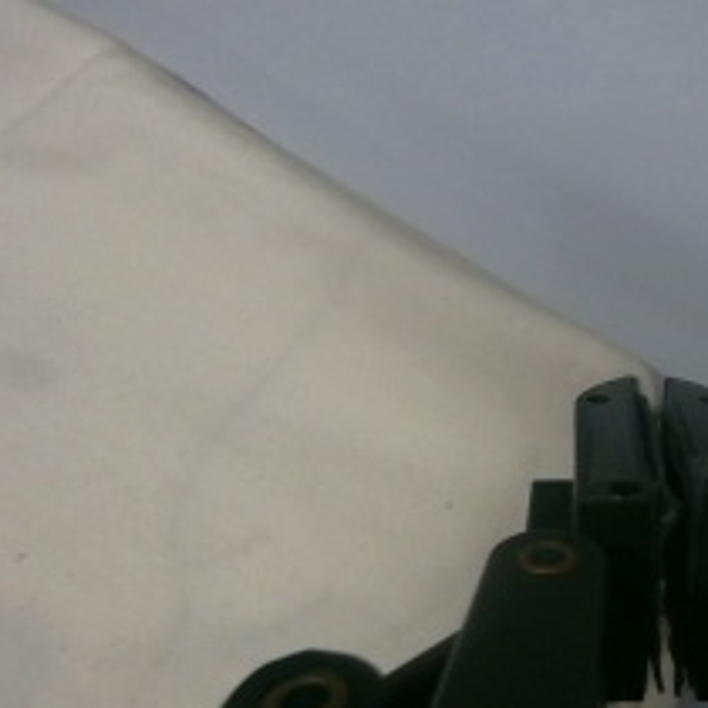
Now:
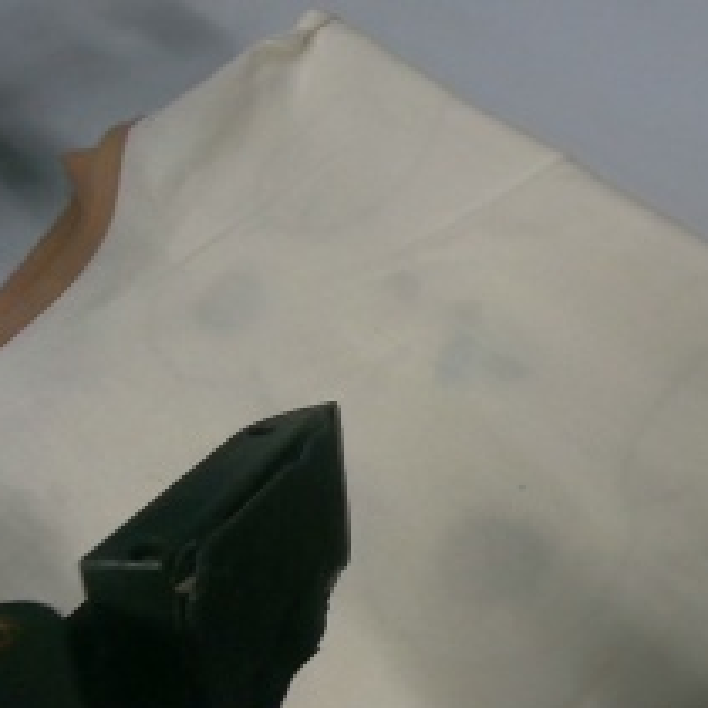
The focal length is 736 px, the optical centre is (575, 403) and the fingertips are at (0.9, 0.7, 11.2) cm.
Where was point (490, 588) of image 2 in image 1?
out of view
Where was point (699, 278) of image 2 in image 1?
[289, 224]
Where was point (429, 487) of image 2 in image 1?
out of view
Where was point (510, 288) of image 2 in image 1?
[42, 250]
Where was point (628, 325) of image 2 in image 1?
[200, 296]
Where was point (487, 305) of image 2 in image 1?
[6, 278]
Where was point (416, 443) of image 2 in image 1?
out of view
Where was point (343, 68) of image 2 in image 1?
out of view
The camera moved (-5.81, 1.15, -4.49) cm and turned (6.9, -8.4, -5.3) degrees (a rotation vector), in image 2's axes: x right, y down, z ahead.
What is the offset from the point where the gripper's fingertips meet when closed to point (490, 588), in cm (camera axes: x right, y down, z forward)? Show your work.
Same point in image 1: out of view, so can't triangulate
Estimated depth ≈ 15.3 cm
Right of the camera = (x - centre x) · depth / focal length = (490 - 575) · 15.3 / 736 = -1.8 cm
Down from the camera = (y - centre y) · depth / focal length = (588 - 403) · 15.3 / 736 = 3.8 cm
Offset = (right, down, depth) - fingertips = (-1.8, 3.8, 15.3) - (0.9, 0.7, 11.2) = (-2.7, 3.1, 4.1) cm
Between the fingers? no
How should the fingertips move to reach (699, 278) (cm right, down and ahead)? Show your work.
Same point in image 1: (289, 224)
Lens distortion: small
Corrected for the turn = (289, 224) rotated by (-6.9, 8.4, 5.3) degrees = (425, 302)
Shift in x = 425 - 699 = -274 px
Pixels from centre = 425 - 575 = -150 px
Depth = (focal length · move right - pixels from centre · move ahead) / shift = (736 · (-5.81) - (-150) · (-4.49)) / (-274) = (-4276.16 - 673.5) / (-274) = -4949.66 / (-274) = 18.1 cm
Right of the camera = (x - centre x) · depth / focal length = (699 - 575) · 18.1 / 736 = 3.0 cm
Down from the camera = (y - centre y) · depth / focal length = (278 - 403) · 18.1 / 736 = -3.1 cm
Offset = (right, down, depth) - fingertips = (3.0, -3.1, 18.1) - (0.9, 0.7, 11.2) = (2.1, -3.8, 6.9) cm
Between the fingers? no
